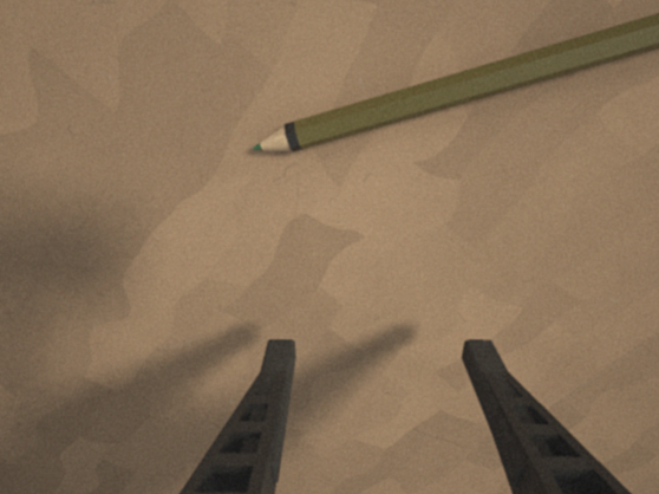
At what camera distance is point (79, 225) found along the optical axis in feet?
0.348

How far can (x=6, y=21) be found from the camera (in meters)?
0.083

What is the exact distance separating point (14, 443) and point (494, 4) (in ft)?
0.737

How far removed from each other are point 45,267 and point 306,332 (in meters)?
0.082

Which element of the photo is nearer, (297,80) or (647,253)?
(297,80)

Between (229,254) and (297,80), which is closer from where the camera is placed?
(297,80)

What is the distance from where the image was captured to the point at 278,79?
8.7cm

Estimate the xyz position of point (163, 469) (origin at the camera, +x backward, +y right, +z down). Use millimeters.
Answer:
(-161, -72, 96)

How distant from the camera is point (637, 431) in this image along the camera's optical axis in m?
0.145

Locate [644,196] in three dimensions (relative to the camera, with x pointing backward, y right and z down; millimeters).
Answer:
(-100, 84, -14)

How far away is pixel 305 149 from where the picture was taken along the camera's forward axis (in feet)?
0.312

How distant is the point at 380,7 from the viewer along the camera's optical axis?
8.0 centimetres

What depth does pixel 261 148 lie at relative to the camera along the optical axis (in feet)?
0.297

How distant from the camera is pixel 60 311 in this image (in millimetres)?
121

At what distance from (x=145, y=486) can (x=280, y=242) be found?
0.461 feet

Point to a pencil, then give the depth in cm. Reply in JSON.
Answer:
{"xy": [495, 78], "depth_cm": 8.1}
